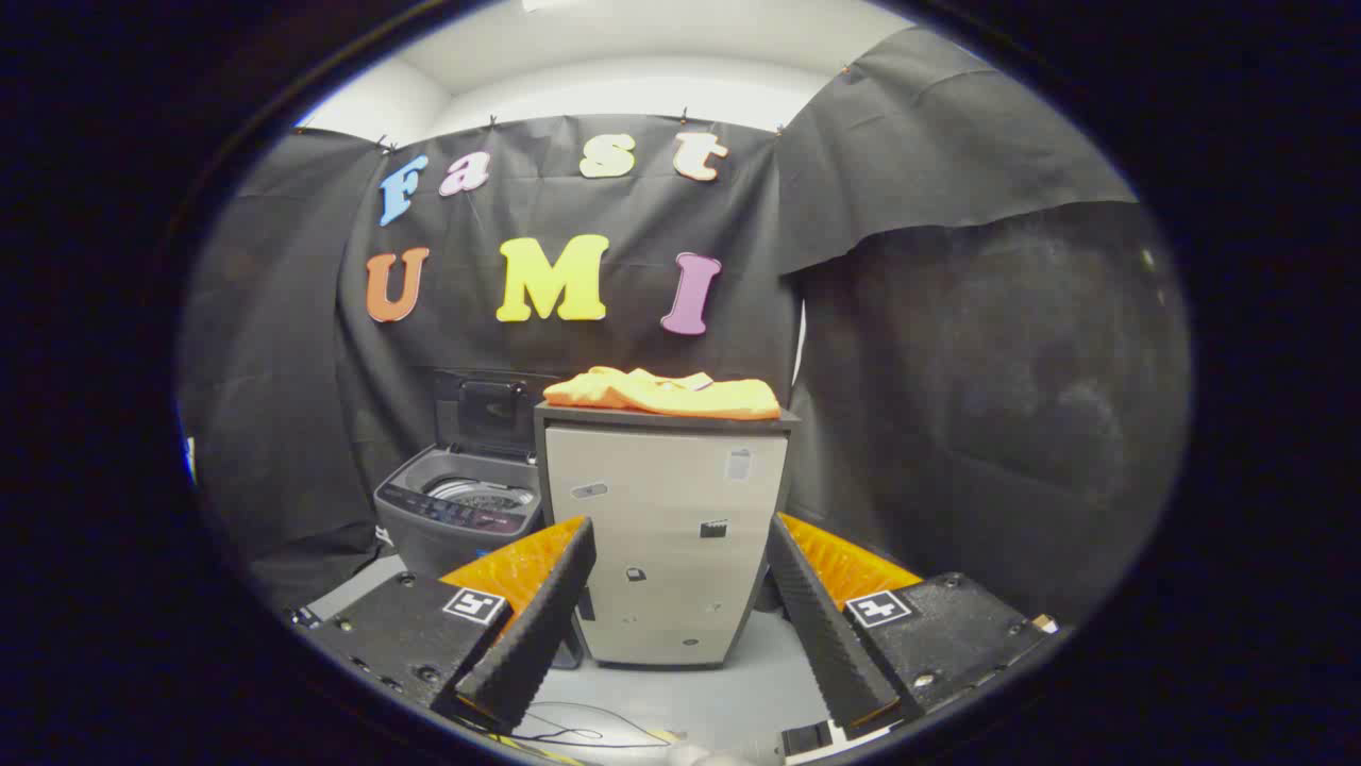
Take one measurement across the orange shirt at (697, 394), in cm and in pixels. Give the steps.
Physical span ≈ 34.2 cm
Edge pixels: (552, 385), (776, 400)
Apparent span = √((776 − 552)² + (400 − 385)²) = 225 px
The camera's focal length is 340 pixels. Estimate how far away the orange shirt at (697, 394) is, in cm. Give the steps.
Depth = focal length × physical span ÷ apparent span = 340 × 34.2 ÷ 225 = 51.7 cm
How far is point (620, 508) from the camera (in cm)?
51.8
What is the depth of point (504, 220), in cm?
90.2
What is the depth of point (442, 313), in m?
0.915
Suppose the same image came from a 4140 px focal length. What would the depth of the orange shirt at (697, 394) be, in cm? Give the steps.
Depth = focal length × physical span ÷ apparent span = 4140 × 34.2 ÷ 225 = 629.3 cm
